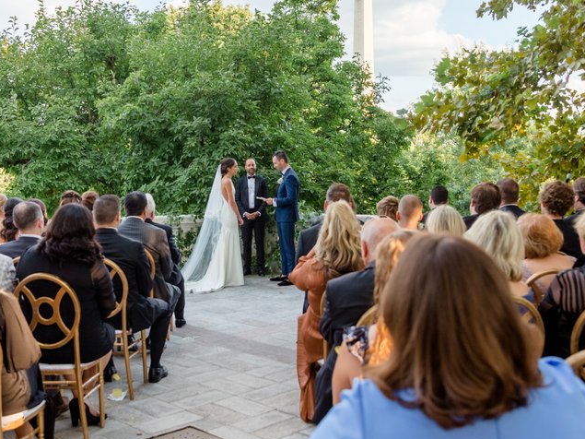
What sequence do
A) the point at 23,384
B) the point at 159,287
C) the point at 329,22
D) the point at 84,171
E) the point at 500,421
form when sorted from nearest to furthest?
the point at 500,421 < the point at 23,384 < the point at 159,287 < the point at 84,171 < the point at 329,22

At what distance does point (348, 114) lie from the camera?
52.9ft

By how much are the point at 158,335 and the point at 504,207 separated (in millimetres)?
3133

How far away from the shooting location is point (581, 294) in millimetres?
3365

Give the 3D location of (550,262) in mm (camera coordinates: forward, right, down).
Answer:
(4121, 1444, 239)

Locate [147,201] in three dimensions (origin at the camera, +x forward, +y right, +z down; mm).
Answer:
(6386, -1302, -162)

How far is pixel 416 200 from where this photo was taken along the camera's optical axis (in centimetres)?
593

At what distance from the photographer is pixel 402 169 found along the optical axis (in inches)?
612

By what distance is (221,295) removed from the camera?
30.0ft

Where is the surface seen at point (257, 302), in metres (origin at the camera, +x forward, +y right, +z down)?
(8.70, -0.43, 1.00)

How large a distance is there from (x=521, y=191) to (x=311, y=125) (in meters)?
8.70

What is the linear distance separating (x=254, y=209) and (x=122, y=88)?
3.53 meters

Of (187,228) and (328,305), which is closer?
(328,305)

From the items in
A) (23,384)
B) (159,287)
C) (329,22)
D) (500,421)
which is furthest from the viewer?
(329,22)

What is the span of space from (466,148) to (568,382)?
4.74 meters

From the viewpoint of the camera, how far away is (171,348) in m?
6.45

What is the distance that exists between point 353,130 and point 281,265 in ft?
20.8

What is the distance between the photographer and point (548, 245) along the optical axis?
13.6 ft

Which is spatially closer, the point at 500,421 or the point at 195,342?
the point at 500,421

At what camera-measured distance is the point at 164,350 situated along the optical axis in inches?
249

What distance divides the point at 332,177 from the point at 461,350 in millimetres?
11447

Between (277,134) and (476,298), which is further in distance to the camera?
(277,134)

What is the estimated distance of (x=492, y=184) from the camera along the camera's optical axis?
6.16 meters
